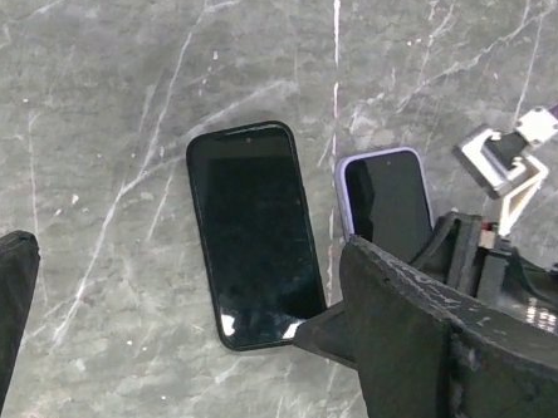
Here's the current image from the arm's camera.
(1) What's the depth to the surface at 3,75? Give it in mm.
Solution: about 326 millimetres
(2) Q: distance between the surface at 498,14 and the surface at 69,137? Give it in mm.
Solution: about 394 millimetres
(3) From the camera, how far is the surface at 283,318? Give it in mm.
Solution: about 394 millimetres
(4) How do the surface at 69,137 and the surface at 498,14 compare, which is closer to the camera?
Solution: the surface at 69,137
(5) The surface at 54,284 is less than 400 millimetres from camera, true?
Solution: yes
(6) What distance is the surface at 177,394 from the camera at? Give it in mm.
Solution: about 370 millimetres
(7) What is the distance between the camera and the surface at 62,32? Give it in mm.
Solution: about 342 millimetres
